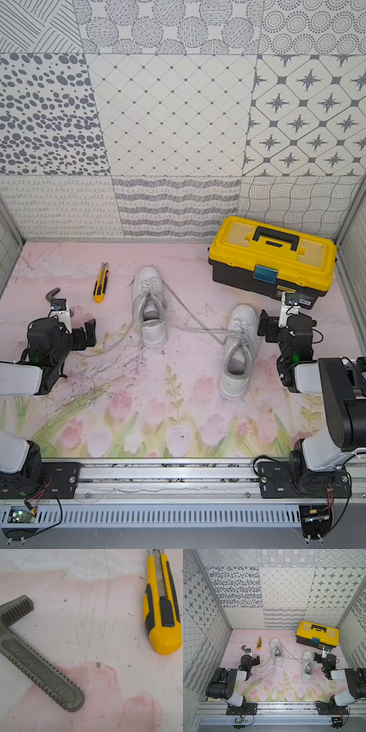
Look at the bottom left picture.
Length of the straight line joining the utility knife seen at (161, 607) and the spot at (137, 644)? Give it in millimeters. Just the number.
40
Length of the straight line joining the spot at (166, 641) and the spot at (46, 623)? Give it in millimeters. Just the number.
118
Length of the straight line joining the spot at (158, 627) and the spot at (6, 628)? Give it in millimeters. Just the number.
135
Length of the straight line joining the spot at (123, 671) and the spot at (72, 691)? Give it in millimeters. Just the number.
45
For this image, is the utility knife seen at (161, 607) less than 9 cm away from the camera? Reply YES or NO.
NO
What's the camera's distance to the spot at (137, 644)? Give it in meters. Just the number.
0.186
